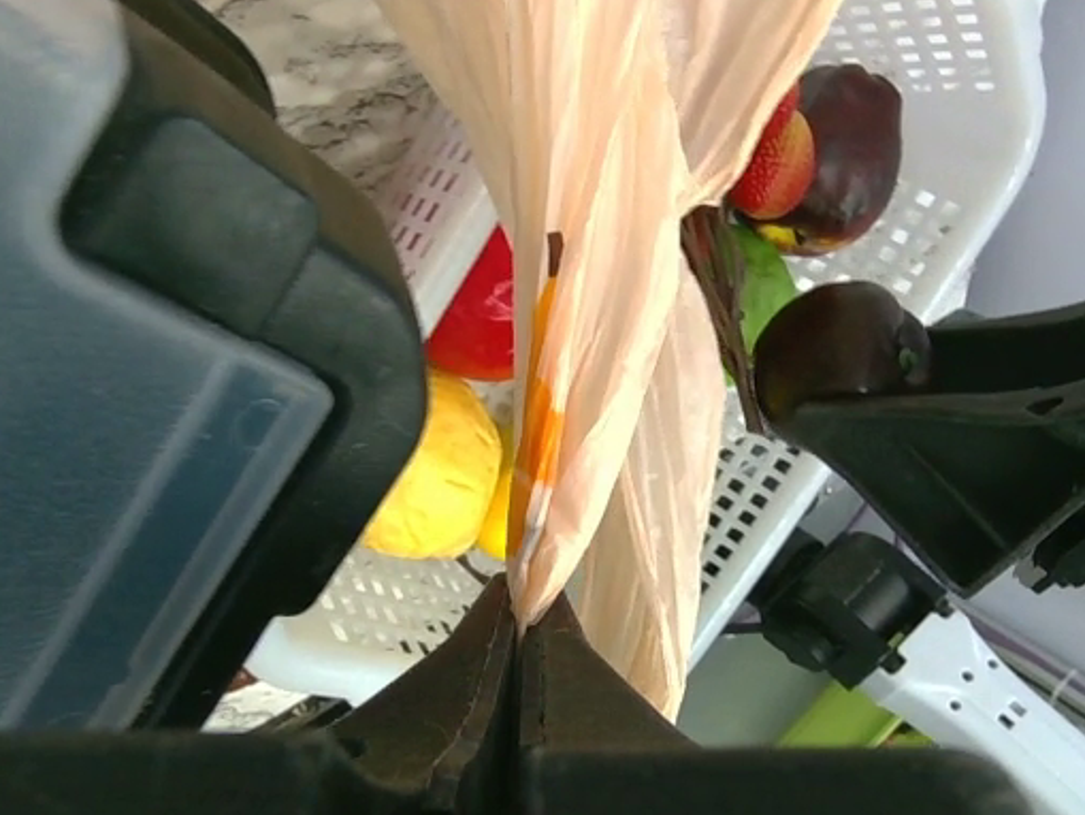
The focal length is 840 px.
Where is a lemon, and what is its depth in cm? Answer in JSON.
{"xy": [431, 517], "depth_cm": 30.1}
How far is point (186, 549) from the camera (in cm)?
9.5
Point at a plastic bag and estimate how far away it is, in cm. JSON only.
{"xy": [610, 94], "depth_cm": 11.3}
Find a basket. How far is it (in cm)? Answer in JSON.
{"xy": [951, 37], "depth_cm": 34.2}
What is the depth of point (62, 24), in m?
0.066
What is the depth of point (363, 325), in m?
0.094
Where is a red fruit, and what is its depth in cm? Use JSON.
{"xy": [781, 169], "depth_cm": 30.0}
